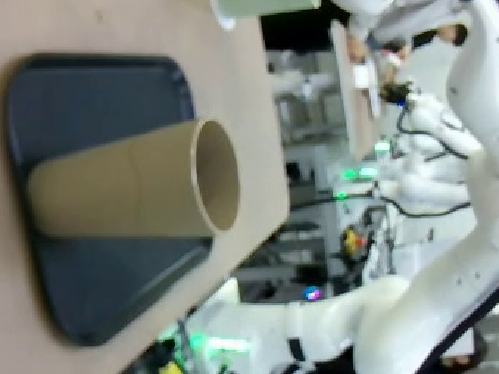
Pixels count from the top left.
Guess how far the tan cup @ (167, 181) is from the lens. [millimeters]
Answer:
Approximately 351 mm.
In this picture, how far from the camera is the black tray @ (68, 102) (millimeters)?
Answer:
Approximately 477 mm.
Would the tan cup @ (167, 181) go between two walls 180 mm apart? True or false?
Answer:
True.
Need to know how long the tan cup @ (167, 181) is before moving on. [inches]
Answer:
Approximately 7 in.
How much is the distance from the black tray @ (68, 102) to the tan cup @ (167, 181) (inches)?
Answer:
Approximately 7 in.
